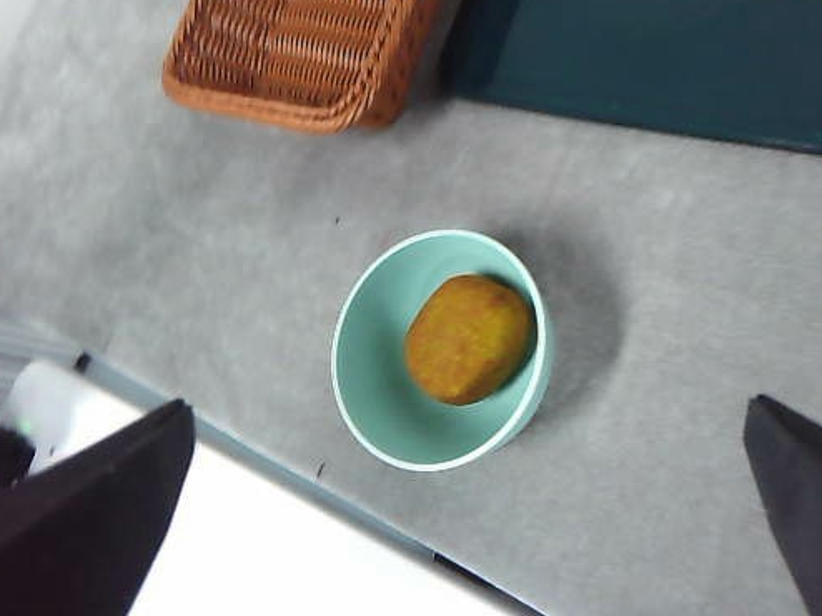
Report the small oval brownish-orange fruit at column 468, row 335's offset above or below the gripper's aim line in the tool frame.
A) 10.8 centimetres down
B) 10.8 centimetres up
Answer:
A
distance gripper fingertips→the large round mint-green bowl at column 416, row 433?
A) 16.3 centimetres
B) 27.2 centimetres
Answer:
B
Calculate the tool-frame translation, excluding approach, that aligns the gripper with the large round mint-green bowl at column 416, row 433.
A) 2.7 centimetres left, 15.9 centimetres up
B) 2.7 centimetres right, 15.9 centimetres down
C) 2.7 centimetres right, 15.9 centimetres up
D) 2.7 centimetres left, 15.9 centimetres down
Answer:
D
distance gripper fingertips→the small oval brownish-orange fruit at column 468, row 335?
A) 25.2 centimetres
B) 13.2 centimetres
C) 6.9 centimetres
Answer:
A
